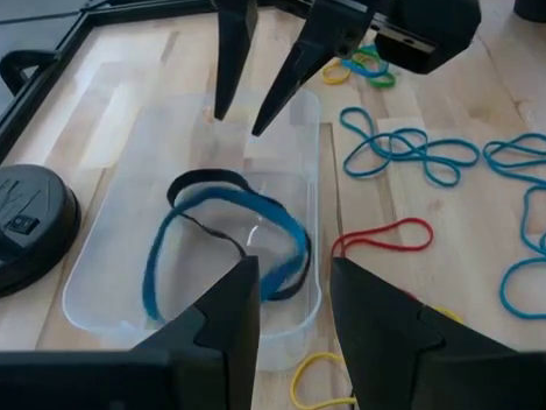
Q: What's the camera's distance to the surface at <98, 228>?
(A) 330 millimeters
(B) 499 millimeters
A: (A) 330 millimeters
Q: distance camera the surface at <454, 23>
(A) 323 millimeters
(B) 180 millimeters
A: (B) 180 millimeters
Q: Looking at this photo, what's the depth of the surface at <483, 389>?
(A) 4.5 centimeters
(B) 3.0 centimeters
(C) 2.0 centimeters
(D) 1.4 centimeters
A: (A) 4.5 centimeters
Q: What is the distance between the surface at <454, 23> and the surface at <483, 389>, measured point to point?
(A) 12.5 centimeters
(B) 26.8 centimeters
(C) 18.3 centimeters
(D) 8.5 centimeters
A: (C) 18.3 centimeters
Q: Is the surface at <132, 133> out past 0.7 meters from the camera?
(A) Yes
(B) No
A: (B) No
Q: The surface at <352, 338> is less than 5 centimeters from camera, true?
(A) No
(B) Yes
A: (A) No
